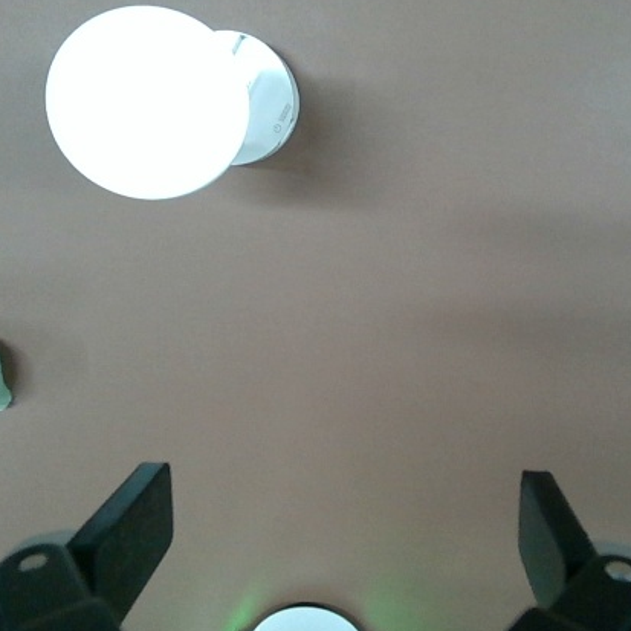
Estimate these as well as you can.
Give me the depth of the lamp @ (162,101). Report lengths in m.

0.352

How much is the width of the lamp @ (162,101)? Report lengths in m.

0.114

